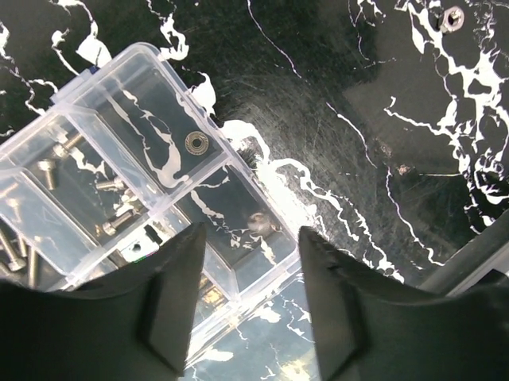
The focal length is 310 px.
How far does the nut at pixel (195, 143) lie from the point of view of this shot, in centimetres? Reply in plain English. Maybe 18.5cm.
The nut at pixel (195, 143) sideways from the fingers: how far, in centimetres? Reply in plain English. 3.4cm to the left, more or less.
